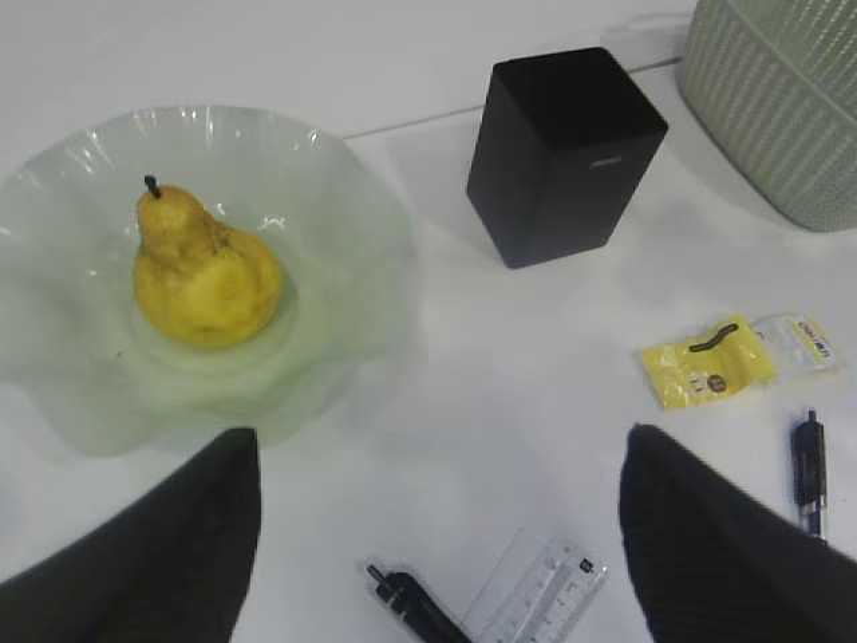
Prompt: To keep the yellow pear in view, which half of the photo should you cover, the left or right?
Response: right

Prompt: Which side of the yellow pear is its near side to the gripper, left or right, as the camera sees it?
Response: right

